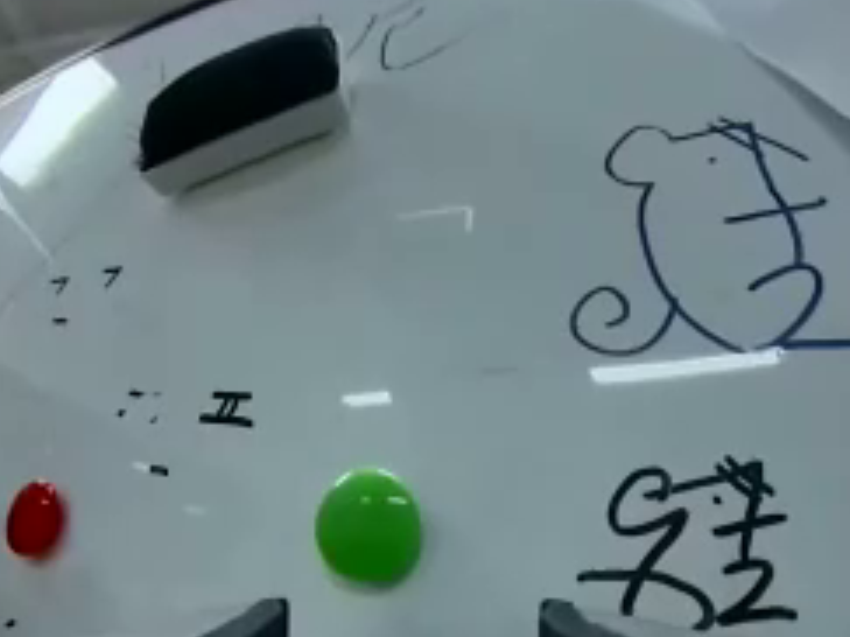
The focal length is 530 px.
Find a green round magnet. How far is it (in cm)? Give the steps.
Location: (369, 533)
Endpoints: (369, 470), (369, 586)
Size in pixels = 586 - 470 = 116 px
Actual size ≈ 3.1 cm
Depth = focal length × actual size / size in pixels = 530 × 3.1 / 116 = 14.2 cm
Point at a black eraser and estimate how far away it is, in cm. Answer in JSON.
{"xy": [239, 99], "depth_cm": 22.8}
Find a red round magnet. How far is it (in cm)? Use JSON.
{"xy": [33, 516], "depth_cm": 17.0}
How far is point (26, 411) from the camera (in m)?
0.213
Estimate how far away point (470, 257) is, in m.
0.178
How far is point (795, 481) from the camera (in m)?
0.112
